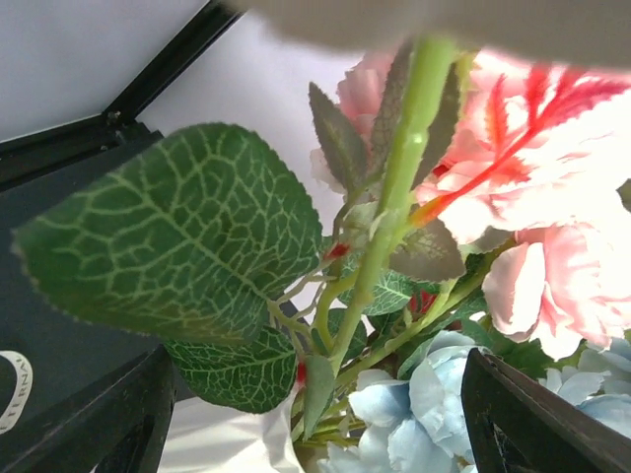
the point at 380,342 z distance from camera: 186 millimetres
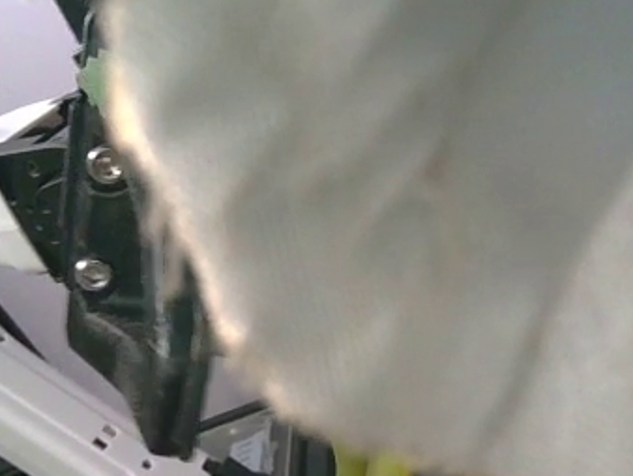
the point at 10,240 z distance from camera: 297 millimetres
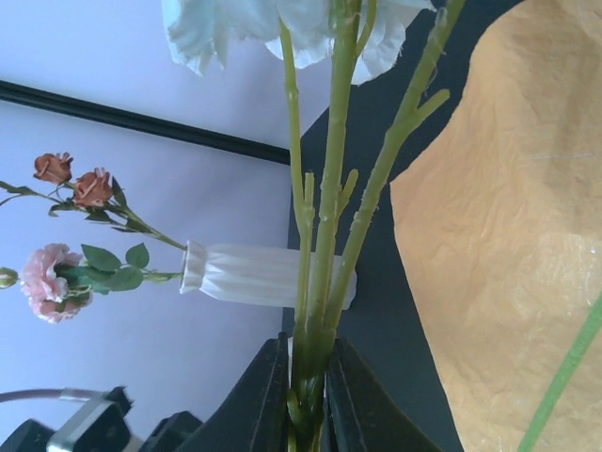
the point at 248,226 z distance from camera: 875 millimetres
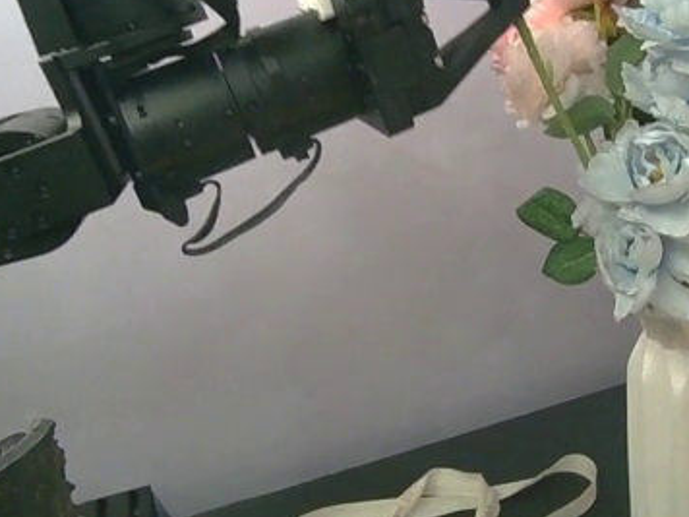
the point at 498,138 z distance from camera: 769 millimetres
